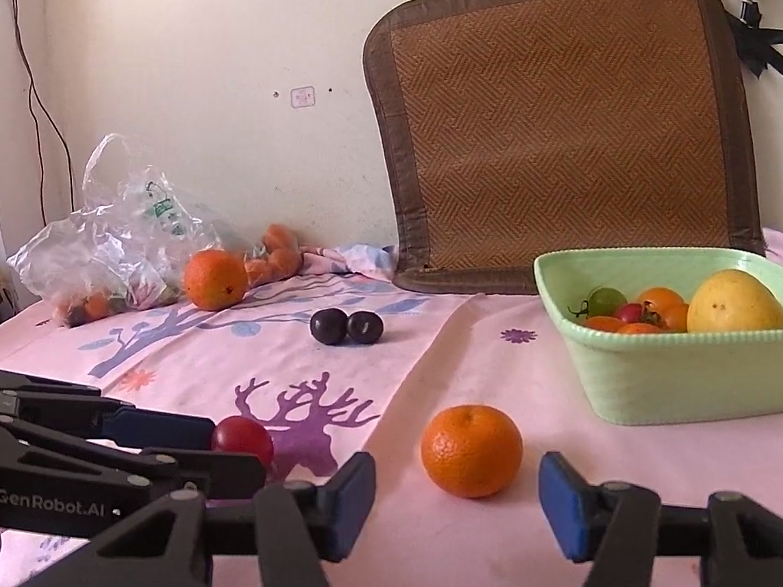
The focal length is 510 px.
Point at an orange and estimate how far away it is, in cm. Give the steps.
Pixel: (472, 448)
Edges: (420, 451), (523, 451)
Size in the image = 523 - 420 = 103 px
Physical size ~ 4.1 cm
Depth = focal length * physical size / size in the image = 510 * 4.1 / 103 = 20.3 cm
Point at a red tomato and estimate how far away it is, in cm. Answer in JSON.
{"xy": [235, 435], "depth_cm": 20.6}
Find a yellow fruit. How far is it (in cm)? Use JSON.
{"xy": [731, 300], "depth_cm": 23.0}
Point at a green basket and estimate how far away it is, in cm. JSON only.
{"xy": [670, 377], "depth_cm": 21.4}
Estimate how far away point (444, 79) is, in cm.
48.4
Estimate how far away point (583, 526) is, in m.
0.093
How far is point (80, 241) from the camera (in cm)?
50.8
